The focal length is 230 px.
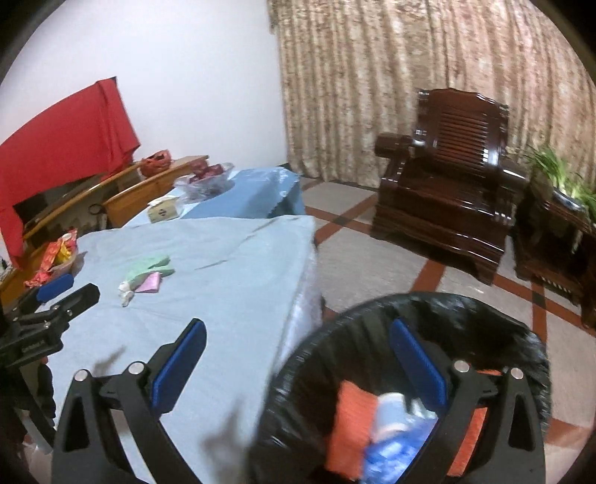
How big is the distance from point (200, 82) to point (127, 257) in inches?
72.69

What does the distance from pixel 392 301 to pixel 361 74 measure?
2.14 m

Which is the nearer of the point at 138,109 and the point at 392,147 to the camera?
the point at 392,147

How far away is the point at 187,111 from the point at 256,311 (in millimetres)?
1989

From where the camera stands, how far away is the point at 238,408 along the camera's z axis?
201 mm

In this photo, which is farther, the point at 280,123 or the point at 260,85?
the point at 280,123

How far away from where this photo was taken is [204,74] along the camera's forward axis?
146.1cm

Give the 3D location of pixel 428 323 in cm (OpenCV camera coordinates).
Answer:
(18.1, 9.7, 27.2)

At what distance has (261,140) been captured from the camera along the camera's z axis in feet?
7.35

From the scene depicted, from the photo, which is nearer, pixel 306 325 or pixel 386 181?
pixel 306 325

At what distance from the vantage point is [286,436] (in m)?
0.16

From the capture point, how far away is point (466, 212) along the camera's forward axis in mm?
878

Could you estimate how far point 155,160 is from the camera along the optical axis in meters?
1.24

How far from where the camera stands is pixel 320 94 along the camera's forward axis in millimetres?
1883

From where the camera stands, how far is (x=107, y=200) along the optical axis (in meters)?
1.03

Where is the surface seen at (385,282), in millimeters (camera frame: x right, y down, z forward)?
(423, 138, 1047)

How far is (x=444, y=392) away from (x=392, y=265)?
3.859 feet
